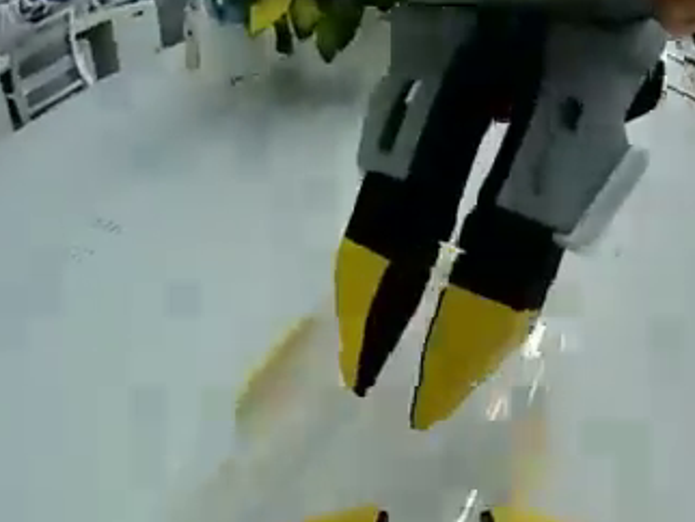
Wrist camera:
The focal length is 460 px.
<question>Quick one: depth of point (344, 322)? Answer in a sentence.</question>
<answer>The estimated depth of point (344, 322) from the camera is 0.147 meters.</answer>
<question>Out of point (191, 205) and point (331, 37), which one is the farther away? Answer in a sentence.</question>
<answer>Measured from the camera, the farther of point (191, 205) and point (331, 37) is point (331, 37).</answer>
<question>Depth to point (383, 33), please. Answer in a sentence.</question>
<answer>The photo places point (383, 33) at a depth of 0.539 meters.</answer>
